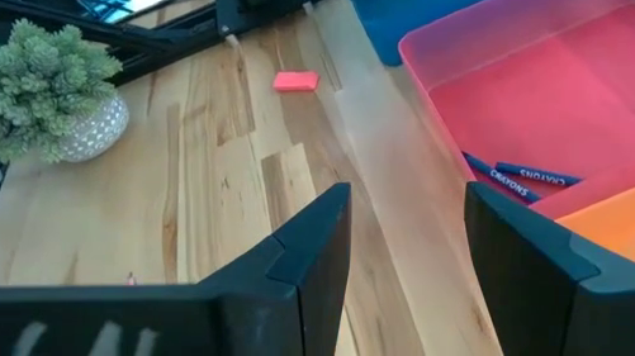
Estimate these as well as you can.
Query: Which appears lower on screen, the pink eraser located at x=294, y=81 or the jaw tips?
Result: the jaw tips
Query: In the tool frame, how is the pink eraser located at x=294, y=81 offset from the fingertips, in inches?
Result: left: 3.9, then down: 2.1, then forward: 13.6
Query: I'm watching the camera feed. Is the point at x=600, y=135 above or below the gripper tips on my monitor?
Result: above
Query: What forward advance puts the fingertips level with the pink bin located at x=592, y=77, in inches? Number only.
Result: 10.1
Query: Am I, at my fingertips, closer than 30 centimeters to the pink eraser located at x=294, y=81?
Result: no
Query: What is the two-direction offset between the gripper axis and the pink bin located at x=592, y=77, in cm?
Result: right: 18.2, then down: 2.9
